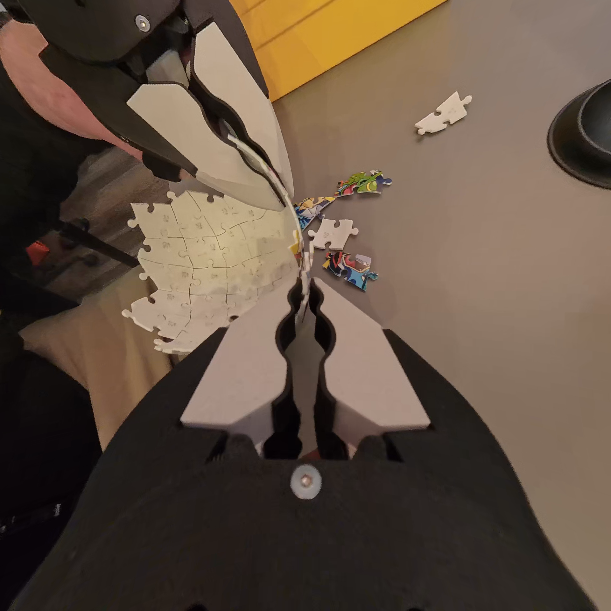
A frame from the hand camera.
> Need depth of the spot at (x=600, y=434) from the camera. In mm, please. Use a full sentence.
The depth of the spot at (x=600, y=434) is 125 millimetres.
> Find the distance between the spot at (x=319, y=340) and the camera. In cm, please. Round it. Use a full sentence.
The camera sees the spot at (x=319, y=340) at a depth of 11 centimetres.
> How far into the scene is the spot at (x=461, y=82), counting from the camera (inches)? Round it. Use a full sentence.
The spot at (x=461, y=82) has a depth from the camera of 9 inches.
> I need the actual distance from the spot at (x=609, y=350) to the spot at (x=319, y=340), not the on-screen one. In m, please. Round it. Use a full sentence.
The spot at (x=319, y=340) lies at a distance from the spot at (x=609, y=350) of about 0.15 metres.
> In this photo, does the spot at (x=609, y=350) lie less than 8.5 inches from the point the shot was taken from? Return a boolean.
True
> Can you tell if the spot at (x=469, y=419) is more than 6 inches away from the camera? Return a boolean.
False
